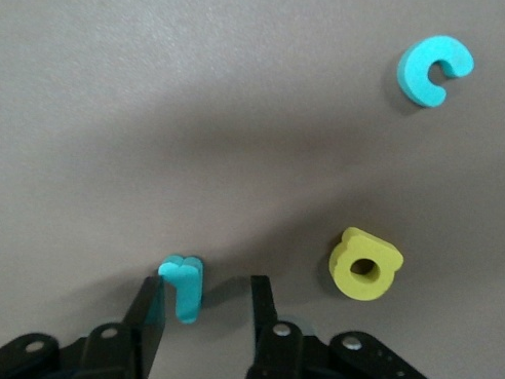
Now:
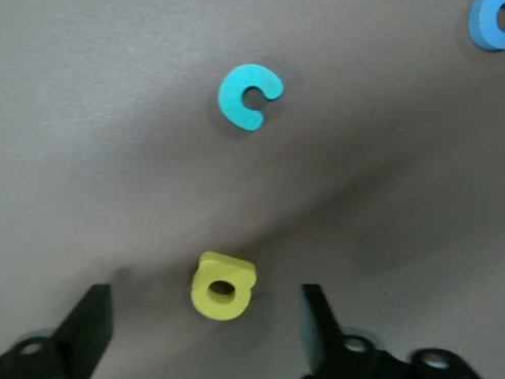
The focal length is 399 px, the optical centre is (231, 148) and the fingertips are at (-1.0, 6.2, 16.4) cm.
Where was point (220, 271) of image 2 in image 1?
[367, 248]
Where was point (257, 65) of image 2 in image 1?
[451, 38]
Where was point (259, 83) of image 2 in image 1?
[449, 58]
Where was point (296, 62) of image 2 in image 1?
[491, 39]
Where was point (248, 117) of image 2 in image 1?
[432, 92]
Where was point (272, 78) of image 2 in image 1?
[464, 54]
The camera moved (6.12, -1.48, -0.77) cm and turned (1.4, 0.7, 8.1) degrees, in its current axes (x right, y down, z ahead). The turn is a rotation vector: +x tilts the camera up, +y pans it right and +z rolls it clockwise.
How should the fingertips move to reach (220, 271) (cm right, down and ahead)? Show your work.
Same point in image 1: (367, 248)
Lens distortion: small
With the camera's turn undone = (367, 248) rotated by (-1.4, -0.7, -8.1) degrees = (376, 238)
Parallax in x = 376 - 220 = 156 px
Pixels from centre = 376 - 231 = 145 px
Depth = (focal length * move right - pixels from centre * move ahead) / parallax = (399 * 6.12 - 145 * (-0.77)) / 156 = (2441.88 - (-111.65)) / 156 = 2553.53 / 156 = 16.4 cm
Right of the camera = (x - centre x) * depth / focal length = (220 - 231) * 16.4 / 399 = -0.5 cm
Down from the camera = (y - centre y) * depth / focal length = (271 - 148) * 16.4 / 399 = 5.1 cm
Offset = (right, down, depth) - fingertips = (-0.5, 5.1, 16.4) - (-1.0, 6.2, 16.4) = (0.5, -1.1, 0.0) cm
Between the fingers? maybe
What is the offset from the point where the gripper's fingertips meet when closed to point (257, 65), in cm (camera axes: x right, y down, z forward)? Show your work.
Same point in image 1: (451, 38)
Lens distortion: small
With the camera's turn undone = (451, 38) rotated by (-1.4, -0.7, -8.1) degrees = (426, 20)
Parallax in x = 426 - 257 = 169 px
Pixels from centre = 426 - 231 = 195 px
Depth = (focal length * move right - pixels from centre * move ahead) / parallax = (399 * 6.12 - 195 * (-0.77)) / 169 = (2441.88 - (-150.15)) / 169 = 2592.03 / 169 = 15.3 cm
Right of the camera = (x - centre x) * depth / focal length = (257 - 231) * 15.3 / 399 = 1.0 cm
Down from the camera = (y - centre y) * depth / focal length = (65 - 148) * 15.3 / 399 = -3.2 cm
Offset = (right, down, depth) - fingertips = (1.0, -3.2, 15.3) - (-1.0, 6.2, 16.4) = (2.0, -9.4, -1.1) cm
Between the fingers? no
